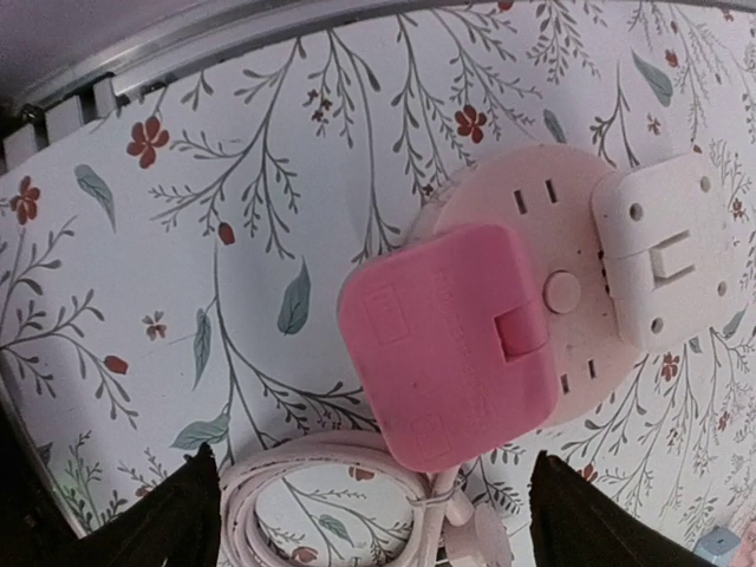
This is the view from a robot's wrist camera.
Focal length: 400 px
side-to-side offset of the white plug from fingertips
It's 9.7 centimetres right.

side-to-side offset of the round pale-pink socket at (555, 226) from fingertips
It's 5.9 centimetres right.

How much farther forward along the gripper's pointing direction is the round pale-pink socket than the fingertips?
5.5 centimetres from the fingertips.

What's the depth to the white plug?
The depth is 11.0 centimetres.

